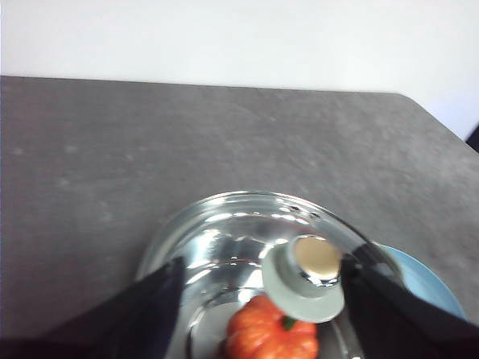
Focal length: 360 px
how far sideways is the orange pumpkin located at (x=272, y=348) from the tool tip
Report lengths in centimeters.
0.7cm right, more or less.

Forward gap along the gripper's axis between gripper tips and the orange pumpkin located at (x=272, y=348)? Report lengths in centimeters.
Estimated 12.2cm.

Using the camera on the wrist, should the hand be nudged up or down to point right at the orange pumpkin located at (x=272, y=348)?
Needs to go down.

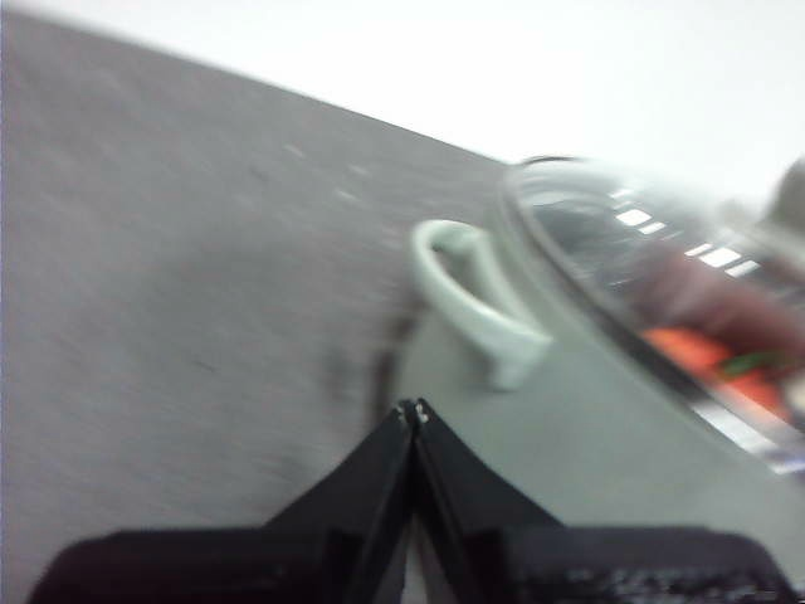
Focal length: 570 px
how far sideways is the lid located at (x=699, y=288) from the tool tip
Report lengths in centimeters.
14.5cm right, more or less.

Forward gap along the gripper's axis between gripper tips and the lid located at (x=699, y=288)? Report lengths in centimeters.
Estimated 15.9cm.

